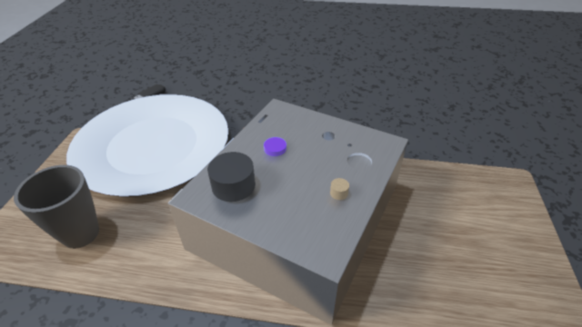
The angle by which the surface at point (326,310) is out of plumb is 0 degrees.
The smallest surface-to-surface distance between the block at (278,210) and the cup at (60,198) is 9.1 centimetres.
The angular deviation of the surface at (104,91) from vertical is 90 degrees.
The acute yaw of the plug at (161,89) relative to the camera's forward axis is 41 degrees.
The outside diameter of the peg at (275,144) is 2.4 centimetres.
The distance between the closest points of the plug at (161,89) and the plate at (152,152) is 1.0 centimetres.
